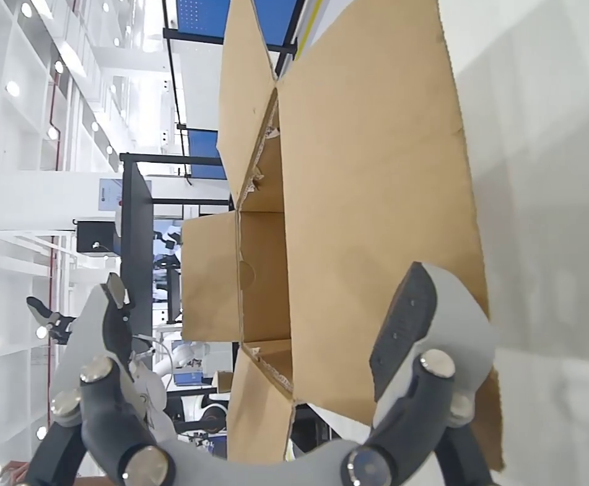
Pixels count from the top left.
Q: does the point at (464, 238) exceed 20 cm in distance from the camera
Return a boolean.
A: false
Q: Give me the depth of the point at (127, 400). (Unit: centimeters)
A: about 6.8 cm
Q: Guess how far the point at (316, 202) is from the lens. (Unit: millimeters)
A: about 179 mm
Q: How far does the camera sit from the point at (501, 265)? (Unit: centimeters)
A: about 23.1 cm
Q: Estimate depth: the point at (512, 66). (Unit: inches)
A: about 8.5 in
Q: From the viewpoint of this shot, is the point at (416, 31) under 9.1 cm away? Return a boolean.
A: false
